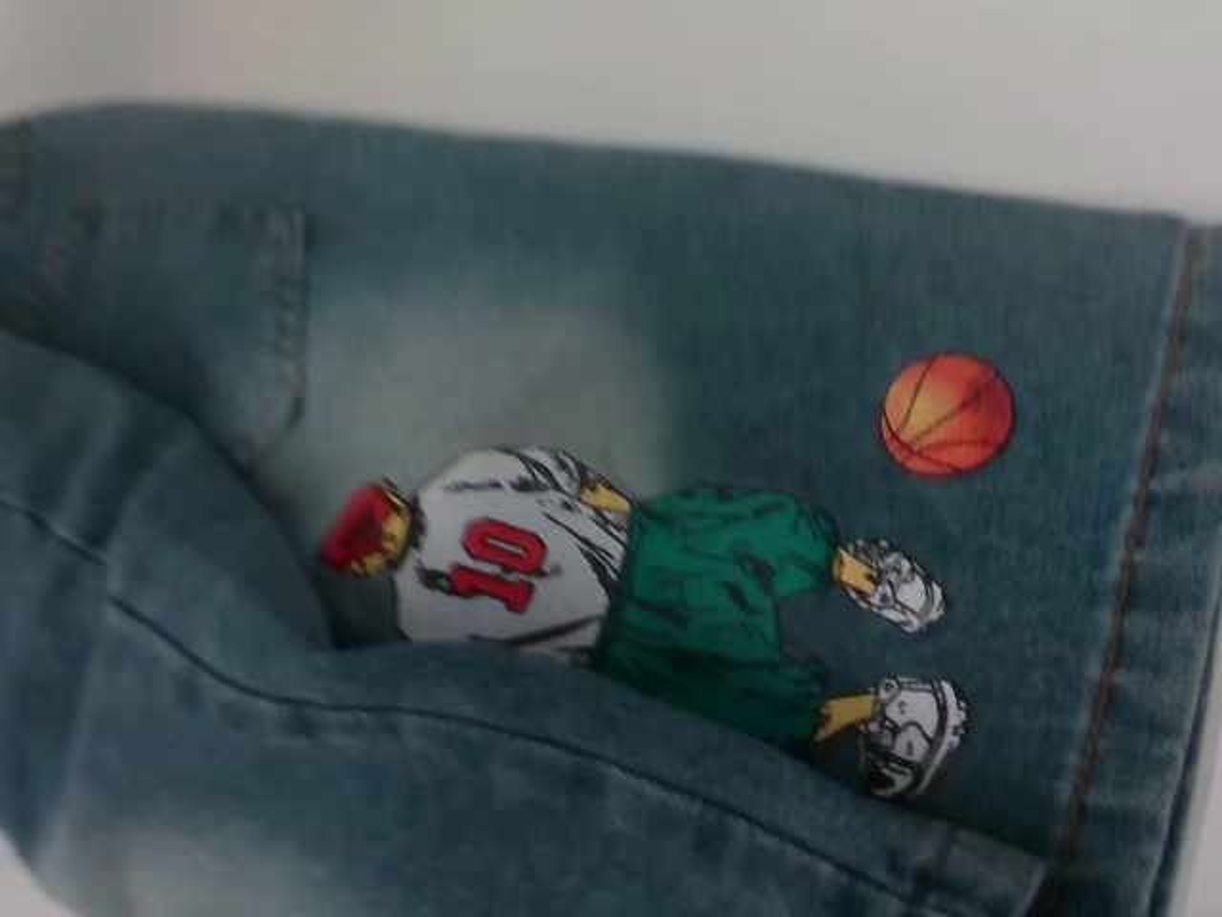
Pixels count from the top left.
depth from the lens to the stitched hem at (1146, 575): 219 millimeters
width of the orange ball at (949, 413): 27 millimeters
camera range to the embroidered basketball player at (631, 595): 269 millimeters
